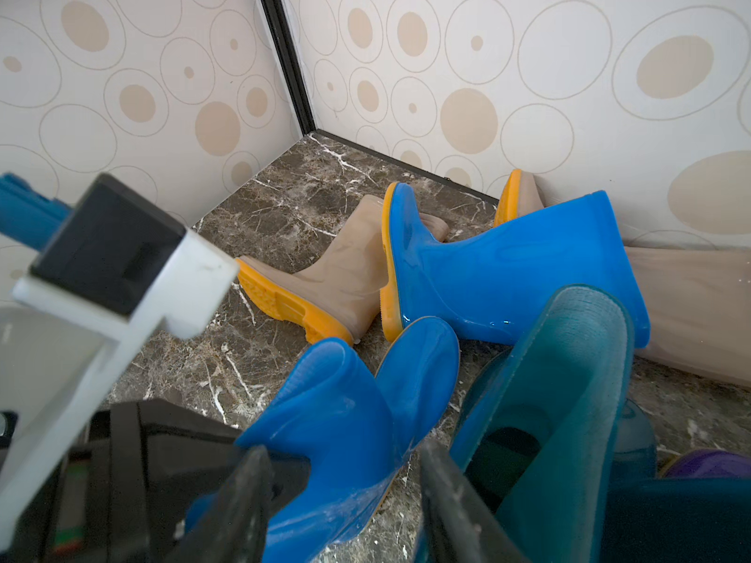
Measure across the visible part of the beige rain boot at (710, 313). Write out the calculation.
Real size ≈ 14.0 cm
Edges: (709, 378), (712, 250)
Size in the image = √((712 − 709)² + (378 − 250)²) = 128 px
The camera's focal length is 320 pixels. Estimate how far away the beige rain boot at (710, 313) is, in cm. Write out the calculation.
Distance = focal length × real size / size in the image = 320 × 14.0 / 128 = 35.0 cm
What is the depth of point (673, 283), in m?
0.372
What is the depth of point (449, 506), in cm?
6.7
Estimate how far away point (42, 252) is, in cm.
7.9
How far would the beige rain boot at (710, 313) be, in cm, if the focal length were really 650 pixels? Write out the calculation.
Distance = focal length × real size / size in the image = 650 × 14.0 / 128 = 71.1 cm
